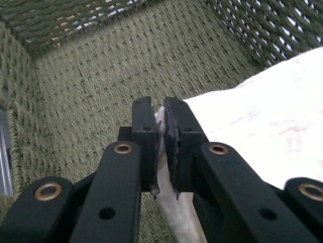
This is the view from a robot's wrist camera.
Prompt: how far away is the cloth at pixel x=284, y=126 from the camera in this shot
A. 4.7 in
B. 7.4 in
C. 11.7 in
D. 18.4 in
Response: A.

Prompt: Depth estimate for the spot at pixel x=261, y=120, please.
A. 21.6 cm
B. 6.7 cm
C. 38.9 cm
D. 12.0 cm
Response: D.

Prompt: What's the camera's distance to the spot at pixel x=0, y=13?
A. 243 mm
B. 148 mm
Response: A.

